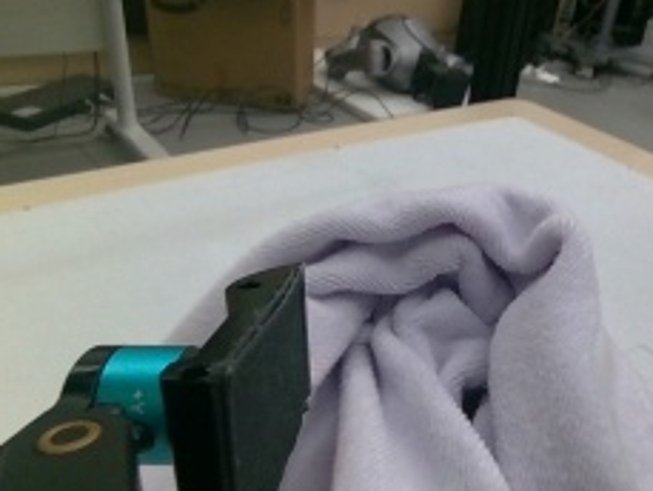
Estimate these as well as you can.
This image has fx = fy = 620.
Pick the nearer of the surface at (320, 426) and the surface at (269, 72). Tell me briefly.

It's the surface at (320, 426).

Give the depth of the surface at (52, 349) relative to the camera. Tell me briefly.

Approximately 0.27 meters.

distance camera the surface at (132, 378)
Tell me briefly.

Estimated at 0.08 meters.

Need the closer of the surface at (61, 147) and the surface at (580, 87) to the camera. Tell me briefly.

The closer one is the surface at (61, 147).

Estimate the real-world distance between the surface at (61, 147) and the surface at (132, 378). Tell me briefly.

~2.01 meters

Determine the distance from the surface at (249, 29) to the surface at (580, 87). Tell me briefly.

approx 1.65 meters

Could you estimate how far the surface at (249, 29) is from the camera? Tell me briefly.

2.16 meters or so.

